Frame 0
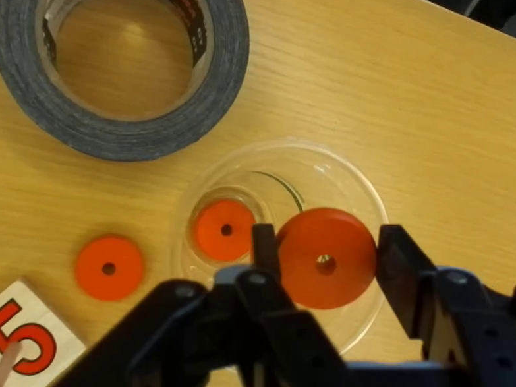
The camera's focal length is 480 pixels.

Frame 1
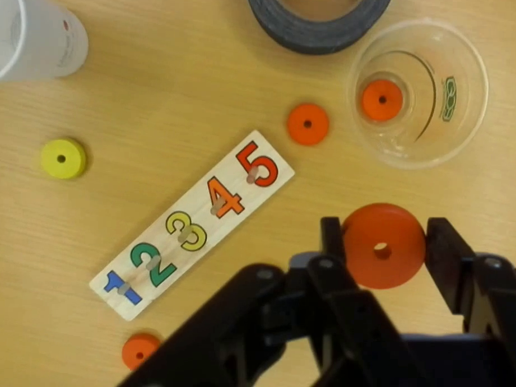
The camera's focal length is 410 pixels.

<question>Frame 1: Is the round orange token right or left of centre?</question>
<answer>Right.</answer>
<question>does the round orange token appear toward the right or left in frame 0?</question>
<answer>Left.</answer>
